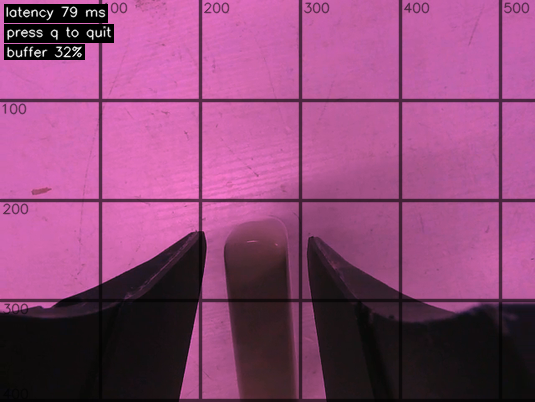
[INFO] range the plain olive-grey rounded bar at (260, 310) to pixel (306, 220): 0.065m
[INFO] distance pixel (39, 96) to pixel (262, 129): 0.137m
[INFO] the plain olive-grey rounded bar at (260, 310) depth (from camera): 0.138m
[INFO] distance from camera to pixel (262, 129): 0.187m
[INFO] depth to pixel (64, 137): 0.195m
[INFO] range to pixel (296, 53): 0.185m
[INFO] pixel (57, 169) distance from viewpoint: 0.196m
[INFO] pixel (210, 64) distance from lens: 0.188m
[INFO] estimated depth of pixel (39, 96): 0.196m
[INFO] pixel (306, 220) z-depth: 0.186m
